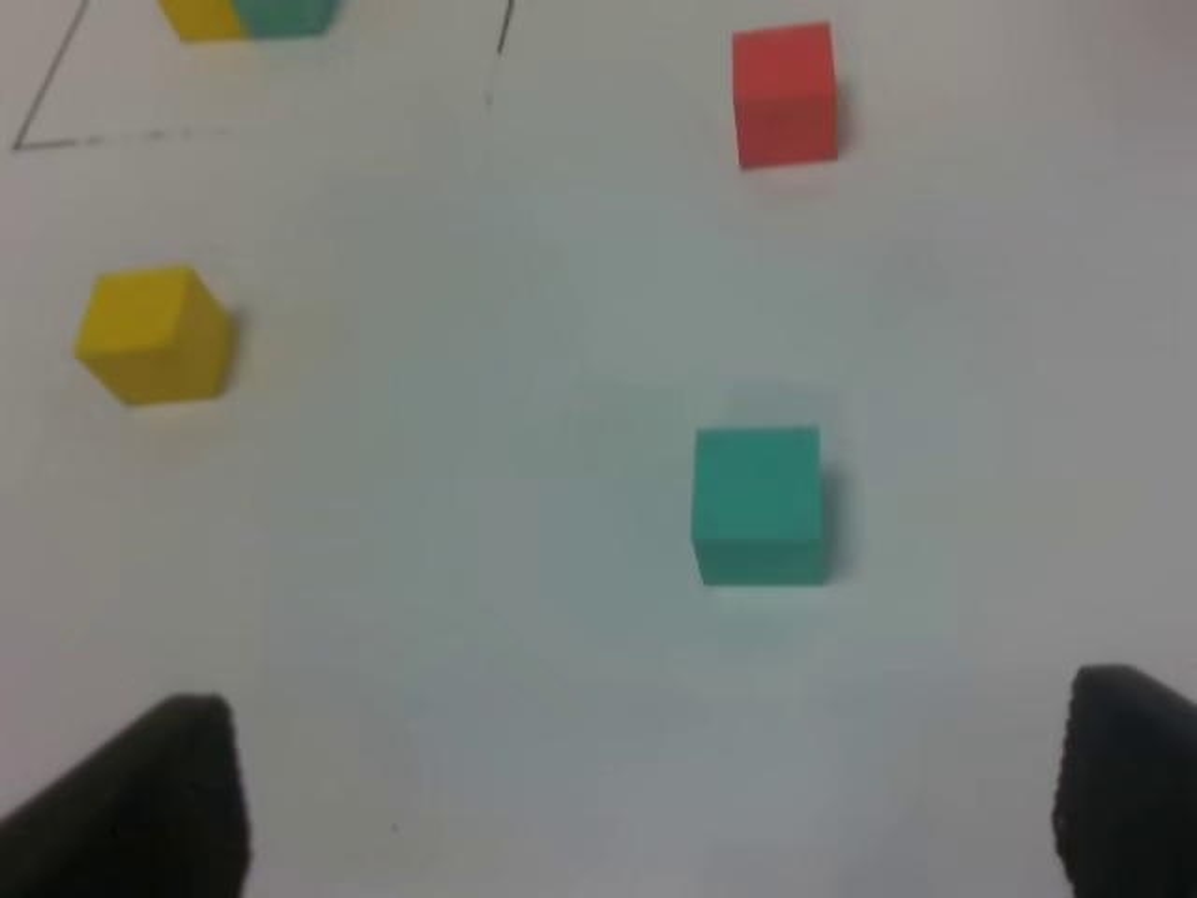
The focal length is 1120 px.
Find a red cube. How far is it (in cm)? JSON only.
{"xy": [782, 66], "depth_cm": 45.3}
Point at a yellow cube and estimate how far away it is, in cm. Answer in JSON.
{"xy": [156, 335], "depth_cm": 43.9}
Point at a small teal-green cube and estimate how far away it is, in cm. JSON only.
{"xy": [758, 476], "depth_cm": 36.2}
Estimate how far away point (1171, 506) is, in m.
0.37
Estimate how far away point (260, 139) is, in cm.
55.1
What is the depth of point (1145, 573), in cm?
36.0
